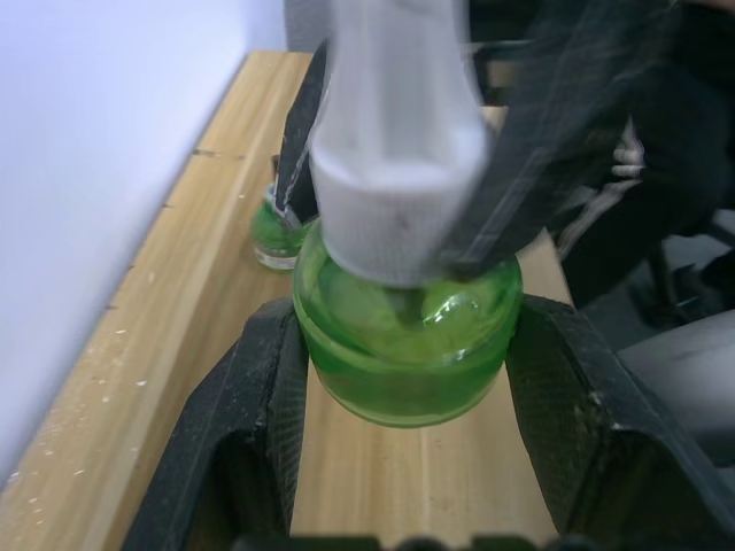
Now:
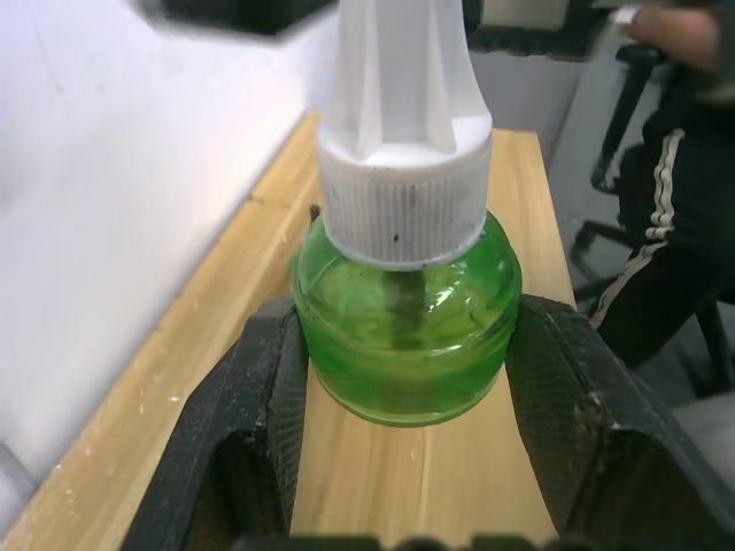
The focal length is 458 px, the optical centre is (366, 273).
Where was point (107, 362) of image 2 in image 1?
[57, 351]
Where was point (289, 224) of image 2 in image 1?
[246, 178]
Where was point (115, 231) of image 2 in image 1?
[43, 202]
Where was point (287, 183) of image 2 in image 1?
[237, 132]
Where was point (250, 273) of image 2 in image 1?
[208, 237]
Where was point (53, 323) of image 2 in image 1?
out of view
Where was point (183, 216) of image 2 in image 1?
[123, 178]
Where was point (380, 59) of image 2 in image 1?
moved
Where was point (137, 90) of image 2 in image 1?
[43, 25]
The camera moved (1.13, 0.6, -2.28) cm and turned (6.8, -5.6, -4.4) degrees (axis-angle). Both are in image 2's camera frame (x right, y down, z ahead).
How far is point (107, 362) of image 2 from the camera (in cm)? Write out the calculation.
In image 1: (57, 351)
Lens distortion: small
Corrected for the turn = (57, 351) rotated by (-6.8, 5.6, 4.4) degrees = (105, 380)
Shift in y = 380 - 362 = 18 px
Pixels from centre = 380 - 273 = 107 px
Depth = (focal length * move down - pixels from centre * move ahead) / shift = (458 * 0.6 - 107 * (-2.28)) / 18 = (274.8 - (-243.96)) / 18 = 518.76 / 18 = 28.8 cm
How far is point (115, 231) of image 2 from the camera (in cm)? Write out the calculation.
In image 1: (43, 202)
Lens distortion: small
Corrected for the turn = (43, 202) rotated by (-6.8, 5.6, 4.4) degrees = (113, 238)
Shift in y = 238 - 231 = 7 px, too small to triangulate
Depth by eye ≈ 27.7 cm
